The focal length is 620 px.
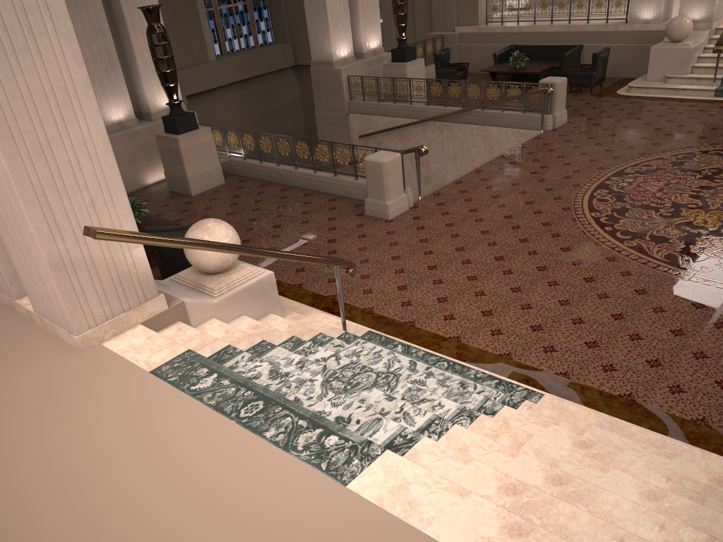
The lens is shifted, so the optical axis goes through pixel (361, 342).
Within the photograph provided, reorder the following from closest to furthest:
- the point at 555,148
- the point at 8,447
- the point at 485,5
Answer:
the point at 8,447 < the point at 555,148 < the point at 485,5

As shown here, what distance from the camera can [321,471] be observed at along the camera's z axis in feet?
10.5

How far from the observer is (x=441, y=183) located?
531 inches

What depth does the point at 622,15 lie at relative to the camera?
1600 cm

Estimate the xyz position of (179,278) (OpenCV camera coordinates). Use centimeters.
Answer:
(-166, -58, 567)

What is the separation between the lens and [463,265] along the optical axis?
7.17 m

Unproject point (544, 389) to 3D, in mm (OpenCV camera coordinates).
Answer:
(1497, 390, 5103)

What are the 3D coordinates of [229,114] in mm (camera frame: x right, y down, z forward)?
(-4332, -7494, 20464)

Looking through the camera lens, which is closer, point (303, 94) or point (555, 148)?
point (555, 148)

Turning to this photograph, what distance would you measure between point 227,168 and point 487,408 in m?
8.50

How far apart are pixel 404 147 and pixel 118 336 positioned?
10.4 m

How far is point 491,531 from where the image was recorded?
277 cm

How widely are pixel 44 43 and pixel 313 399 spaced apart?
271cm

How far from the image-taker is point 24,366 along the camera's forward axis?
4404 mm

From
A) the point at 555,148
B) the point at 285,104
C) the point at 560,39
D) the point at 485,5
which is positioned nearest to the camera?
the point at 555,148

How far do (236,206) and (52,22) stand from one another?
5964mm

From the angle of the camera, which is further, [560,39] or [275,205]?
[560,39]

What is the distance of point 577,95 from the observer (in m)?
13.4

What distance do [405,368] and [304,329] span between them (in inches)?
43.4

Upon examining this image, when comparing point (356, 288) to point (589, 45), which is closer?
point (356, 288)

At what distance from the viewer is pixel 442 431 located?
12.3ft

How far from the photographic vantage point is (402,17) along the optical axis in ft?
43.4

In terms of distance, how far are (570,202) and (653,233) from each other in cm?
138
